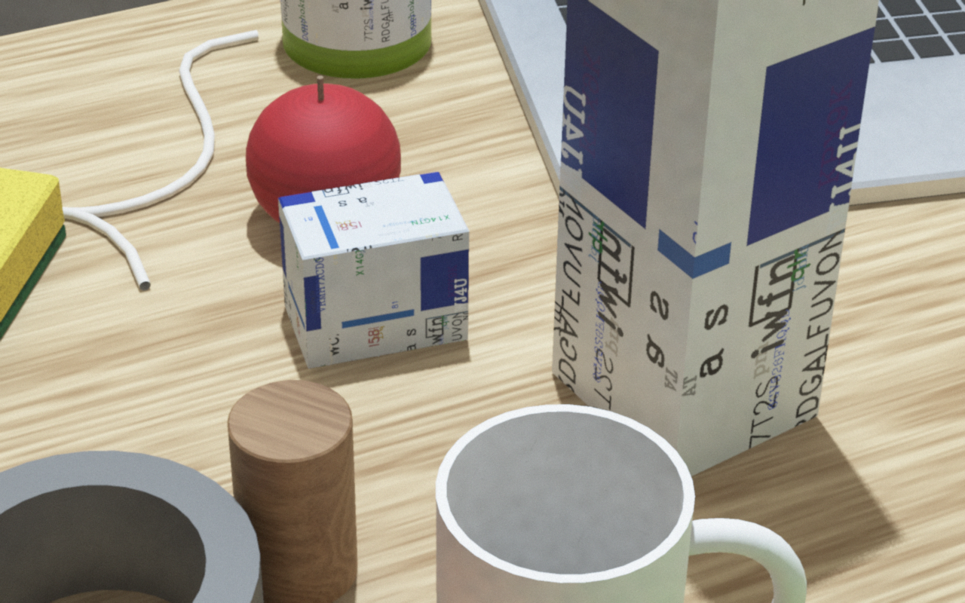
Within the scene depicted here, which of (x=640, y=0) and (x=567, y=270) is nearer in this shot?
(x=640, y=0)

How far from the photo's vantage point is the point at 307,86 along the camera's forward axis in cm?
84.7

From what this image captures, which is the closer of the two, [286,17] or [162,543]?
[162,543]

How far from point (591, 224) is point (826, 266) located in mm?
83

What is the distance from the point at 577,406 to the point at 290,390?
98 millimetres

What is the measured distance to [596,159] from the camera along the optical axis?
71.2 cm

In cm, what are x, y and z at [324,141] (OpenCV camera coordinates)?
(-6.2, -6.3, 82.1)

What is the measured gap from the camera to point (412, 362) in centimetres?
79.7

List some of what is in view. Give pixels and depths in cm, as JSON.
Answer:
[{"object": "box", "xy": [375, 268], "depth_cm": 77.2}]

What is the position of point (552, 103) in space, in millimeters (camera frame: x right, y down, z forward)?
(31, -87, 919)

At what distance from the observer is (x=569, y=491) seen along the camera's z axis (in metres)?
0.660

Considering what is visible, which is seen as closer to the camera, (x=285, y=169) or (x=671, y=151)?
(x=671, y=151)

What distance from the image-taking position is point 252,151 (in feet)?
2.743

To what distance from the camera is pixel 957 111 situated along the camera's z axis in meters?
0.918

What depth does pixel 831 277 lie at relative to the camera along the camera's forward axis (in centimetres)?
73.1

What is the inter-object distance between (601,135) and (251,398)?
147mm

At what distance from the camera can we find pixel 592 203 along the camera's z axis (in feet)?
2.377

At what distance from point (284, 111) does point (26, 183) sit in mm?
107
